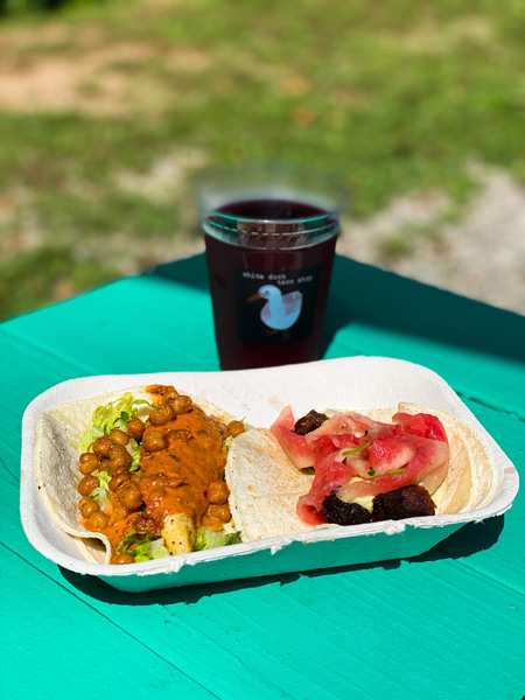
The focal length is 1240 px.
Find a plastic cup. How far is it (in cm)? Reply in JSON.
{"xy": [268, 260], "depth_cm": 62.4}
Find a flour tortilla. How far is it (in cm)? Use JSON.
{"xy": [287, 483], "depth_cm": 57.8}
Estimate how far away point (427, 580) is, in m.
0.55
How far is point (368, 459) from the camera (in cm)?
55.8
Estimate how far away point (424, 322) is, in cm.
78.5
